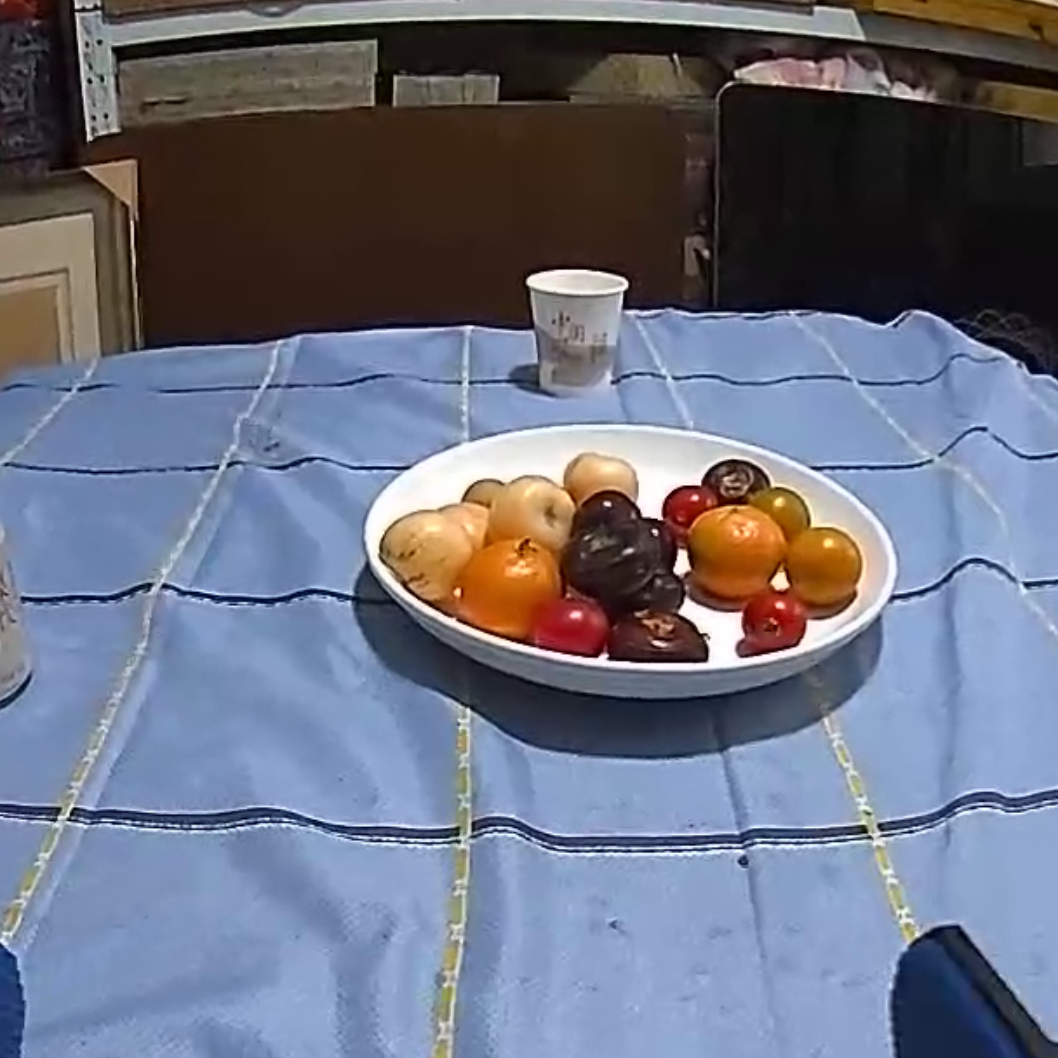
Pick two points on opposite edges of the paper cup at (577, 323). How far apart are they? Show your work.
Real span ≈ 9.2 cm
Edge pixels: (577, 268), (577, 392)
Span in the image = 392 - 268 = 124 px
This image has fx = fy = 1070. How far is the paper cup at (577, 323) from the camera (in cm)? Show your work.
Distance = focal length · real span / span in the image = 1070 · 9.2 / 124 = 79.4 cm
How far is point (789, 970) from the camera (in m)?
0.326
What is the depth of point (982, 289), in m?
1.486
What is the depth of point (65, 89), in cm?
143.6
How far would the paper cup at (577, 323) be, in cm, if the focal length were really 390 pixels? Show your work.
Distance = focal length · real span / span in the image = 390 · 9.2 / 124 = 28.9 cm
